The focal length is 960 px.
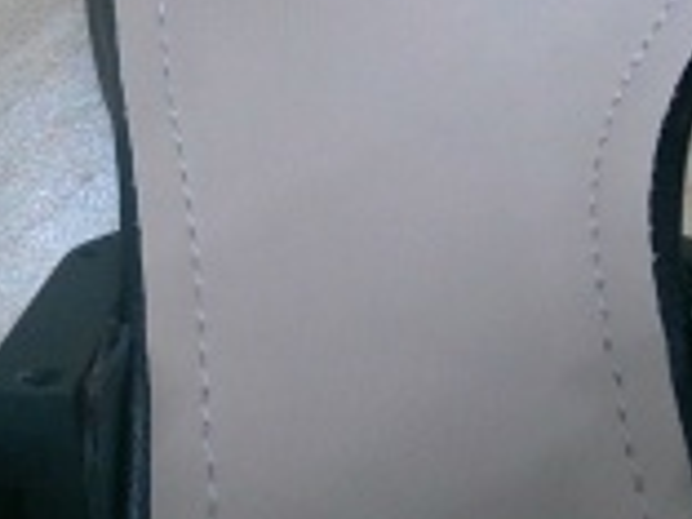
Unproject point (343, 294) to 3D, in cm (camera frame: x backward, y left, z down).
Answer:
(-8.6, 0.0, 0.3)

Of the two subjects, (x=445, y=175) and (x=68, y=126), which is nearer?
(x=445, y=175)

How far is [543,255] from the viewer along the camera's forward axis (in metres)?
0.09

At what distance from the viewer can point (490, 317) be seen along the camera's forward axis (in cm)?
8.5

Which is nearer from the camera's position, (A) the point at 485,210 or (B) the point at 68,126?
(A) the point at 485,210

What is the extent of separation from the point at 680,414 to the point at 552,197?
2.3 cm

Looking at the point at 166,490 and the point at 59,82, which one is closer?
the point at 166,490

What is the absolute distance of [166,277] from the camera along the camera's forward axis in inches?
3.44

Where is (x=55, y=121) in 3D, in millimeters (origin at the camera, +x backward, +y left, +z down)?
(-112, 34, -16)

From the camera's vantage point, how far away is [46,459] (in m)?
0.07

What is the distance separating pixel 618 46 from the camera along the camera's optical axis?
94 mm

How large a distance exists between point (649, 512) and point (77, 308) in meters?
0.05

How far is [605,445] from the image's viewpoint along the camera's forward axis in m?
0.08

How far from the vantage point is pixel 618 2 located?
9.5cm

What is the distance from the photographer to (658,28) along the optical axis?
94 mm

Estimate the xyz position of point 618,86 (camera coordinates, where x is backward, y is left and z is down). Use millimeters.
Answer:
(-92, -26, -16)

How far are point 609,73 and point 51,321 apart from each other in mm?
57

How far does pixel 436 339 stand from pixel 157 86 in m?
0.04

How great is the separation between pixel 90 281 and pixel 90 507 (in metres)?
0.02

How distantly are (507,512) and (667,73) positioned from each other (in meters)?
0.04

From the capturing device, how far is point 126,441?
0.08 m
